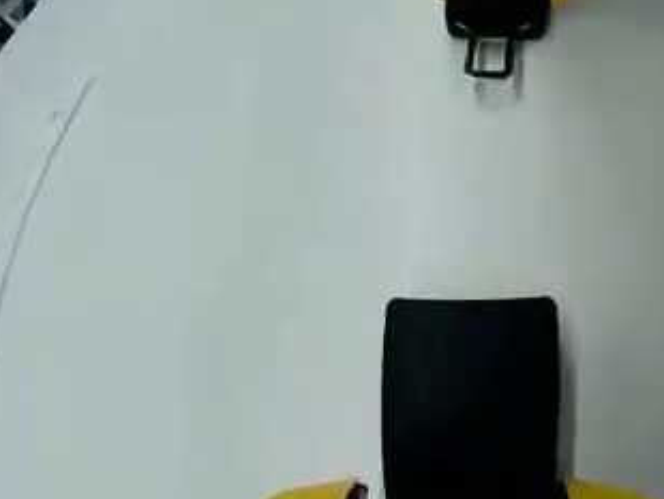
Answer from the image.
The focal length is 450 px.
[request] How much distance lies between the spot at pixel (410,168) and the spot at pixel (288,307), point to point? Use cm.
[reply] 7.2
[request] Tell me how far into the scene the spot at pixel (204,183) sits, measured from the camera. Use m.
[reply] 0.215
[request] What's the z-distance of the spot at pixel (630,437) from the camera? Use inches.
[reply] 4.3
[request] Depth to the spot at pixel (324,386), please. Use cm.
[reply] 15.4
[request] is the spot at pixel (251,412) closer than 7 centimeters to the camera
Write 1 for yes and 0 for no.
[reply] 0
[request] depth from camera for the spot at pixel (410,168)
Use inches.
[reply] 7.0
